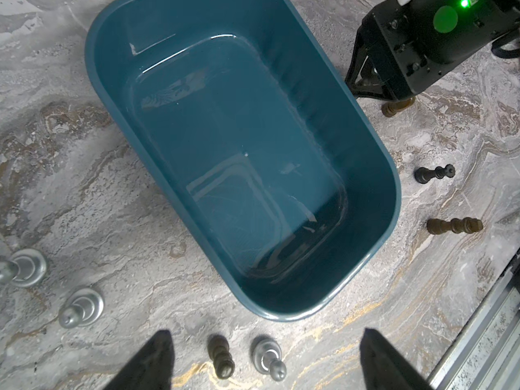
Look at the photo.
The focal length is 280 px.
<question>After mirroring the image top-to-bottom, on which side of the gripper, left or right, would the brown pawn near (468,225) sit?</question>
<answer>Right.</answer>
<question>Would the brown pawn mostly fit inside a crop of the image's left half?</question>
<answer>No.</answer>
